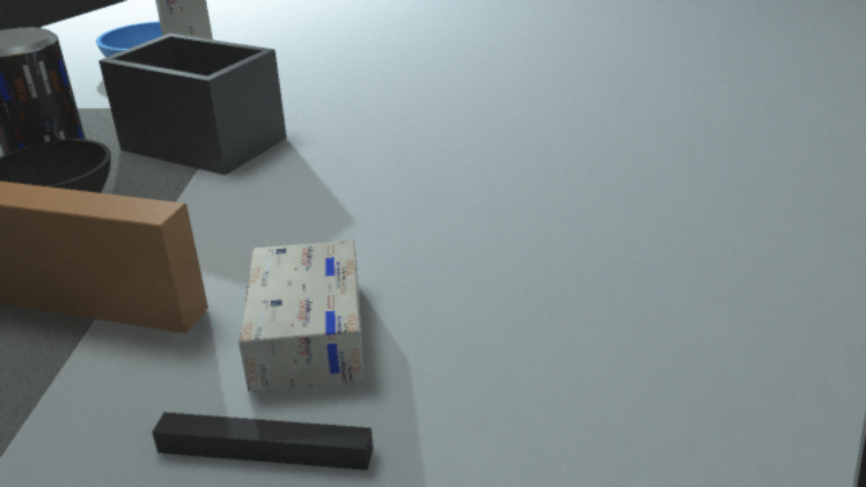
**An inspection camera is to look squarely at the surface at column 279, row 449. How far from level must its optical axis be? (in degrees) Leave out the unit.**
1

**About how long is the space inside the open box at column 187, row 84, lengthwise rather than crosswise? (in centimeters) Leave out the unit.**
11.1

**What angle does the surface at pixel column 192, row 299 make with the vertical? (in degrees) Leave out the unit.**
0

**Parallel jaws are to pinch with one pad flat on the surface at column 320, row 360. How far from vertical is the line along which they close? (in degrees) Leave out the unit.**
90

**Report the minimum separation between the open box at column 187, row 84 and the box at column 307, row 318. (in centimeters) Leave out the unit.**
19.2

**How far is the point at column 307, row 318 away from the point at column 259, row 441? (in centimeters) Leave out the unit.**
7.8

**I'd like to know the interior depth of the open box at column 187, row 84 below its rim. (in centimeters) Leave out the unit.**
7.8

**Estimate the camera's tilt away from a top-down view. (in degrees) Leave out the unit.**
59

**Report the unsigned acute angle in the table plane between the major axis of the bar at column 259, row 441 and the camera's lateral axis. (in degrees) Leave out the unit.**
8

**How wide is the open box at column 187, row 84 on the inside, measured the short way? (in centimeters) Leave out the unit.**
7.3

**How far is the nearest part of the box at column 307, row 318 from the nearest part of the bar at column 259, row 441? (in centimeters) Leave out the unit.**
3.5

